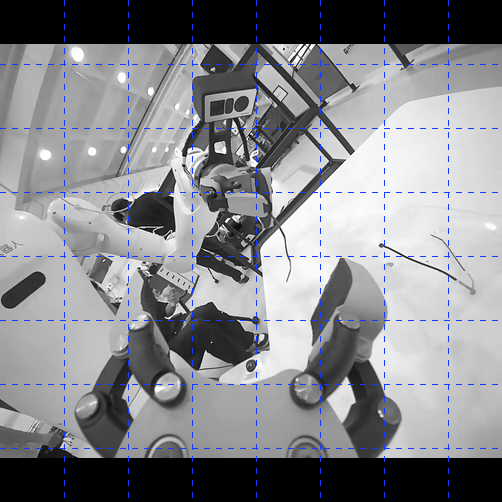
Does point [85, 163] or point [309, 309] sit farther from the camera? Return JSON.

{"estimate": "point [85, 163]"}

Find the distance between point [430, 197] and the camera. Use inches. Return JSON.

{"estimate_in": 10.7}

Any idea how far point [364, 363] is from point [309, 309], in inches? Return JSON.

{"estimate_in": 11.3}

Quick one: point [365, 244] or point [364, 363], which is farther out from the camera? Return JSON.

{"estimate": "point [365, 244]"}

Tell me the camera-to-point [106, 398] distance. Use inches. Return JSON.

{"estimate_in": 2.4}

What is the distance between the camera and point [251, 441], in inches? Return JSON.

{"estimate_in": 1.9}

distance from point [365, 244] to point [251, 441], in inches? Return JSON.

{"estimate_in": 13.6}

